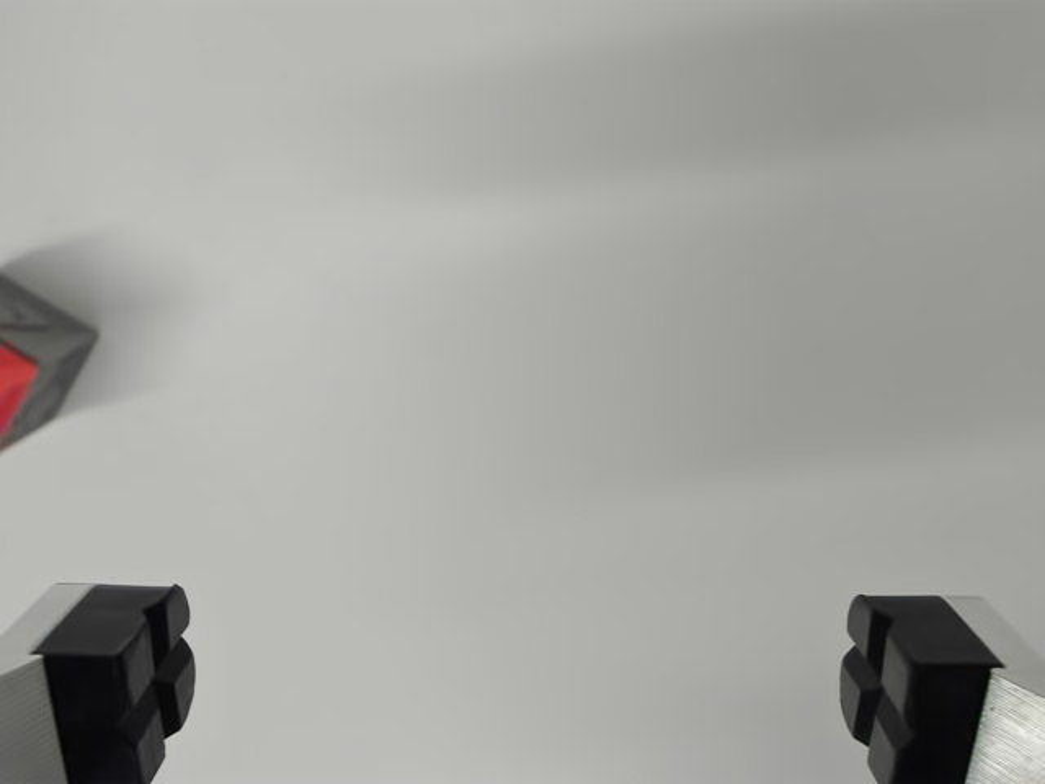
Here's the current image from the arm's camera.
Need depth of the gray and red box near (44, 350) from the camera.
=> ~14.1 in
